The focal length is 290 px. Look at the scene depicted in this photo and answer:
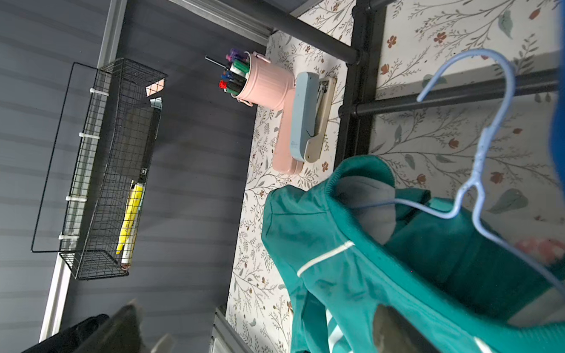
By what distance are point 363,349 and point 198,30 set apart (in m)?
0.725

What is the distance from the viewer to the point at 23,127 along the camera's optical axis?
51.8cm

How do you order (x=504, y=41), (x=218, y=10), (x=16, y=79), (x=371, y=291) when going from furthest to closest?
(x=218, y=10) > (x=16, y=79) > (x=504, y=41) > (x=371, y=291)

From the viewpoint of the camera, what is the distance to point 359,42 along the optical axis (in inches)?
17.31

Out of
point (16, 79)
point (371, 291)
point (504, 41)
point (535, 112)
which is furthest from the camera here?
point (16, 79)

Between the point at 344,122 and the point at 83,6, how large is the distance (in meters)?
0.590

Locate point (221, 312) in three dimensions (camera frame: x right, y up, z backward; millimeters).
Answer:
(-165, -329, -760)

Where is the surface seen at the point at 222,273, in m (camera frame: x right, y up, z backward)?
(-0.168, -0.243, -0.785)

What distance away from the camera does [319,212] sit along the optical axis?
0.274m

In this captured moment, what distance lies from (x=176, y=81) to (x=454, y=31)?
0.575 m

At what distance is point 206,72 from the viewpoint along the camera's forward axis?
2.369 ft

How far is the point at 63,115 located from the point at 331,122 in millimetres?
542

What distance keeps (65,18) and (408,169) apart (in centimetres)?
69.8

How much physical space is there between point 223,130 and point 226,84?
0.191 m

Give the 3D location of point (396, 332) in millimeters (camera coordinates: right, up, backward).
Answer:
(32, -41, -87)

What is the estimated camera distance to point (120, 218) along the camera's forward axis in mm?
601

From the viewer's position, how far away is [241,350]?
2.136ft

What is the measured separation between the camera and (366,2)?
0.439 metres

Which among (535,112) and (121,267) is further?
(121,267)

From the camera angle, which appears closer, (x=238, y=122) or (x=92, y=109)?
(x=92, y=109)

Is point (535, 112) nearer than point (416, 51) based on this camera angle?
Yes

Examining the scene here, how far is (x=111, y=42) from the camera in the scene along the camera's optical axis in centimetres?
57.9

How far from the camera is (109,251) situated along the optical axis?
0.578m
